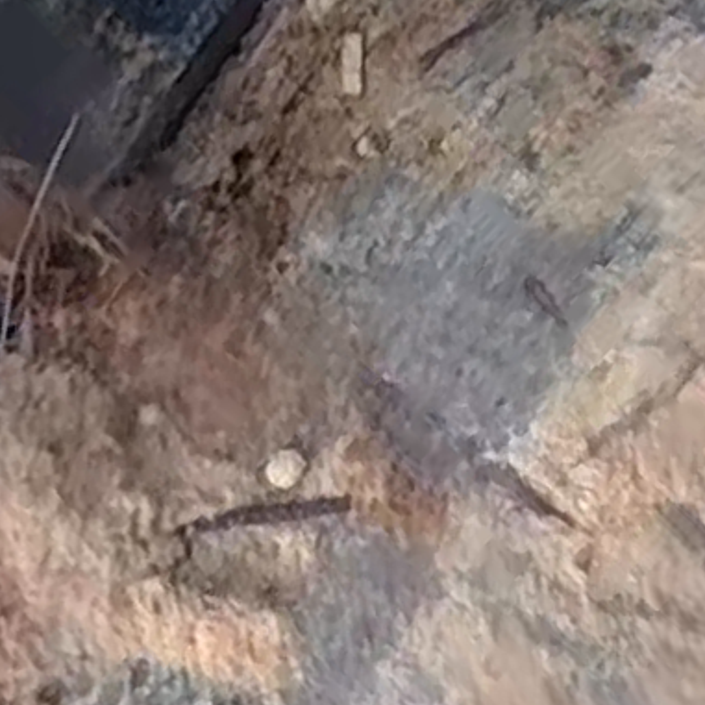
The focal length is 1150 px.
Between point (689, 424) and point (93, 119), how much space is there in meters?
0.78

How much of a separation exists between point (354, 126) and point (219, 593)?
0.61 meters

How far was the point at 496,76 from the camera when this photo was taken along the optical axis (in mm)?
1481

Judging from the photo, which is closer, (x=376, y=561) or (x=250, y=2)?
(x=376, y=561)

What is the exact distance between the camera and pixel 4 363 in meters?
1.35

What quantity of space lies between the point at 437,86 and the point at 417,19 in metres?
0.11

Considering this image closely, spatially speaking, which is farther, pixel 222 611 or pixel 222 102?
pixel 222 102

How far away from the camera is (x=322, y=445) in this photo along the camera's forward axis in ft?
4.50

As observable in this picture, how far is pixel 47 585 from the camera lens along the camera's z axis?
1.33 m

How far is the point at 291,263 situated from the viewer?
1.43 meters

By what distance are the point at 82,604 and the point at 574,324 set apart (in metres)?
0.66

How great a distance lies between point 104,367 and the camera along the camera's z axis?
138.2 cm

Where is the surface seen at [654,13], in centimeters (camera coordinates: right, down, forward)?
(39.7, -44.7, 148.4)

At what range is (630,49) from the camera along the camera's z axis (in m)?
1.47

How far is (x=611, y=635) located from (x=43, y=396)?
2.309 feet

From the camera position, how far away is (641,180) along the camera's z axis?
1416mm

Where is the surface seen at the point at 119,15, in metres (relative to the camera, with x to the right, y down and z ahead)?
(-0.272, -0.395, 1.371)

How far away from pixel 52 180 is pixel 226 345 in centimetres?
27.3

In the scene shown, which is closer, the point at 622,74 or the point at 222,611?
the point at 222,611

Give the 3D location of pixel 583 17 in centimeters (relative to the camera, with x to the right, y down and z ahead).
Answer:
(30.4, -44.0, 148.6)

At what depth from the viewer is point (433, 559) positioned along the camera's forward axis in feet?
4.33
